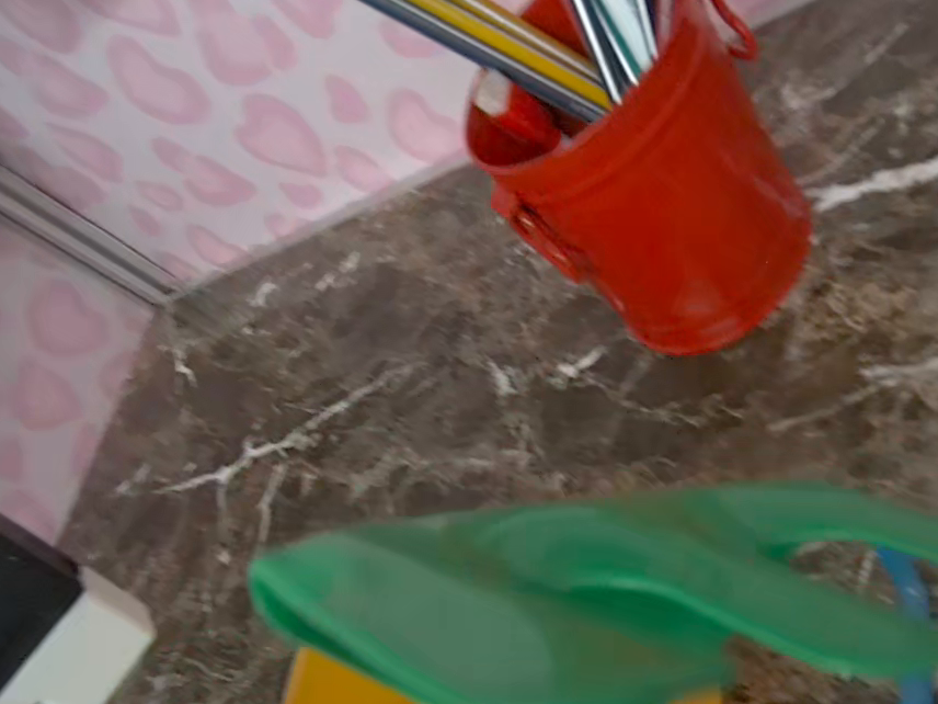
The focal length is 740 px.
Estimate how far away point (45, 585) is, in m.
0.167
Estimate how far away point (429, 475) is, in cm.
39.4
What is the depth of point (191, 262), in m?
0.746
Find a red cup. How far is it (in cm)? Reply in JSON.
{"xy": [662, 209], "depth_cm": 25.9}
